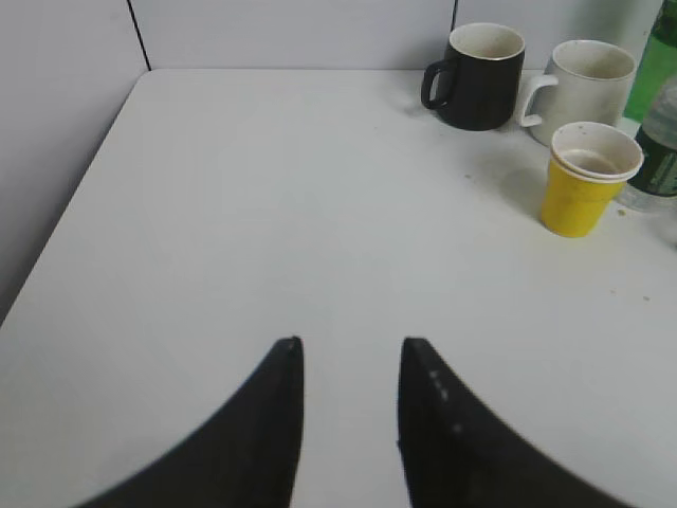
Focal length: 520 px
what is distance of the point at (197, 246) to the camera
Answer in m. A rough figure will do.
0.47 metres
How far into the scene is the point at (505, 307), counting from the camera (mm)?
424 millimetres
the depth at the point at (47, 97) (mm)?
521 millimetres
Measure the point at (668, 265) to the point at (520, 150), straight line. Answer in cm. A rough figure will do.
18 centimetres
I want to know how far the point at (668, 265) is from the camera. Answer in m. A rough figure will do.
0.46 metres
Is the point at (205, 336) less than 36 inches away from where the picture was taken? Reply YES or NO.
YES
